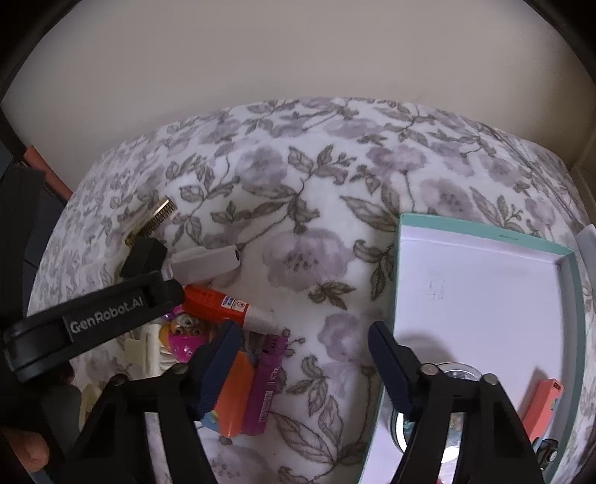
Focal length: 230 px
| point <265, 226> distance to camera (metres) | 0.215 |
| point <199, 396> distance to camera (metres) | 0.062 |
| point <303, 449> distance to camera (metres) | 0.130 |
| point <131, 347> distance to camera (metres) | 0.157 |
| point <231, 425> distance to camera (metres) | 0.128 |
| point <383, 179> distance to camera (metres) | 0.216 |
